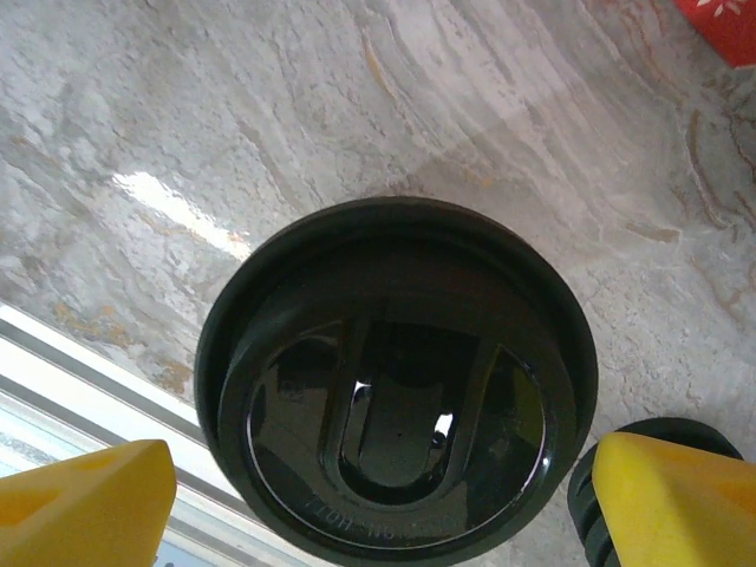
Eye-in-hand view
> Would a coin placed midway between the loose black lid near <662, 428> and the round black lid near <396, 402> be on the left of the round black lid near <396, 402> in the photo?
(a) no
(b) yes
a
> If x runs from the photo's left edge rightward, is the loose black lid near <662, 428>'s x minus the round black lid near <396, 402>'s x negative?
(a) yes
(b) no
b
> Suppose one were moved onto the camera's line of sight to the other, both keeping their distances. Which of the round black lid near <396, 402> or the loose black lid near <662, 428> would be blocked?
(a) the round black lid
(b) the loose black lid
b
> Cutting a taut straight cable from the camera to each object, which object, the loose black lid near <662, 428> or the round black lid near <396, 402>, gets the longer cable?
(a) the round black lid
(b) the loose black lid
b
